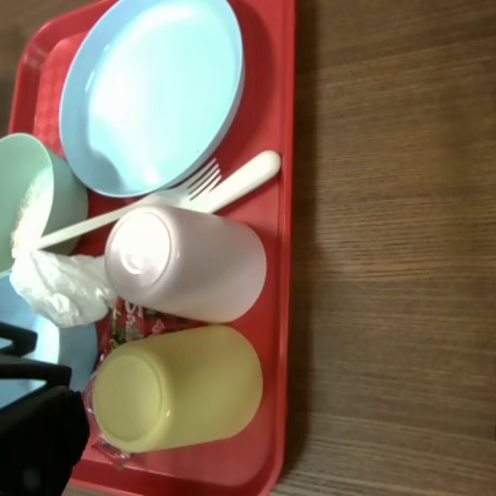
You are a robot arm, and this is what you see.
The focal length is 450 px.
Would moving the gripper left take it away from the white cup near (183, 256)? Answer yes or no.
no
Distance check: which is closer to the gripper's fingertips, the yellow cup near (178, 383) or the blue bowl near (65, 345)?
the yellow cup
Which of the two, the plate near (153, 84) or the red tray near (233, 466), is closer to the gripper's fingertips right now?
the red tray
